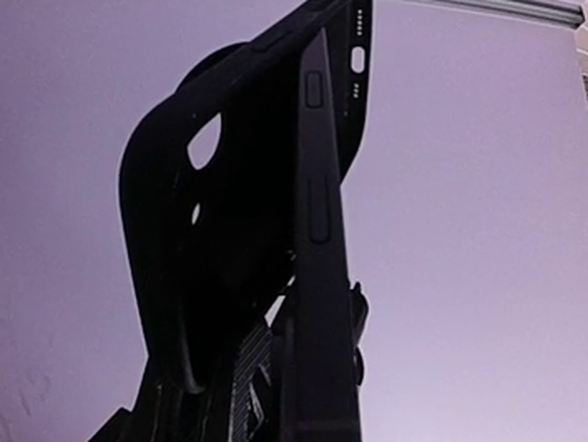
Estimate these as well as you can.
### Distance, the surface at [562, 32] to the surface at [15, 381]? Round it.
Somewhere around 91 centimetres.

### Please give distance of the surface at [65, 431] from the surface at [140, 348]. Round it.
Just about 13 centimetres.

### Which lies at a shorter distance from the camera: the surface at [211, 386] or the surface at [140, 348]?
The surface at [211, 386] is in front.

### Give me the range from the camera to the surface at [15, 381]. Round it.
That's 59 centimetres.

